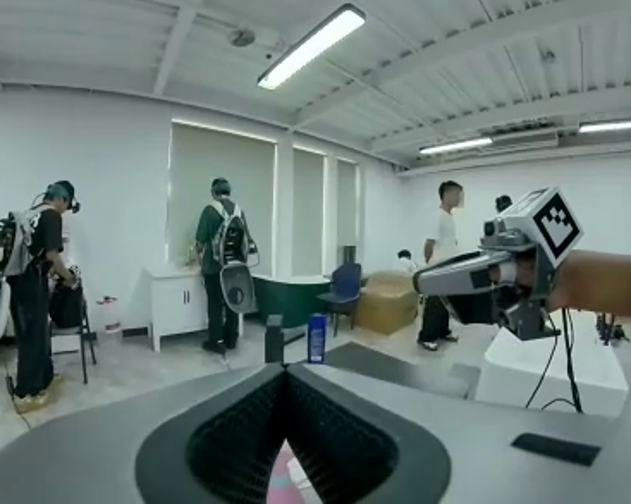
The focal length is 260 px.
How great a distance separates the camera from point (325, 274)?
183.74 inches

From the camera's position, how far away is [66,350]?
1864 millimetres

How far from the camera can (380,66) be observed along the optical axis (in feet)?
7.682

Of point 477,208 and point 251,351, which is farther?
point 477,208

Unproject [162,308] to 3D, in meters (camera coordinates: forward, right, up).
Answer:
(2.328, -1.521, -0.589)

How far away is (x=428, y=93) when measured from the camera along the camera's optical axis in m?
2.841

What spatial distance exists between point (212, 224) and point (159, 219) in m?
1.027

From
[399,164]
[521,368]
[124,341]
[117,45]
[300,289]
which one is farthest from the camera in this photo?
[399,164]

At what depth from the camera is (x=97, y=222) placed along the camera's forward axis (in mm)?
2237

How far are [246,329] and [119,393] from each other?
1686 mm

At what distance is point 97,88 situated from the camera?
74.09 inches

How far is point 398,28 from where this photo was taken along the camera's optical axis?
175.4 centimetres

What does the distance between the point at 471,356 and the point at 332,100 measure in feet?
11.079

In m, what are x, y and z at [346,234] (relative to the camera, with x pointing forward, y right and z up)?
(4.930, 0.593, 0.326)

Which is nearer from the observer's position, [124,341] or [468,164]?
[124,341]

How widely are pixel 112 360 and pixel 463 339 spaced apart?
383.4cm

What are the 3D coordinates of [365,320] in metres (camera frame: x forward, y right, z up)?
(3.394, 0.665, -0.915)

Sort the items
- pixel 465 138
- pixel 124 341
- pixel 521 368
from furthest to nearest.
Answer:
pixel 465 138 > pixel 124 341 > pixel 521 368

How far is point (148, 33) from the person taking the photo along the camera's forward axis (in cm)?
155.8

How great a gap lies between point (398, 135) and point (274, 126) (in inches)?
83.85

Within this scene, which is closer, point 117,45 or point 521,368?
point 521,368

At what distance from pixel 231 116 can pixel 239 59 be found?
3.747 ft

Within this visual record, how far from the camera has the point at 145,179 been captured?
2569 millimetres
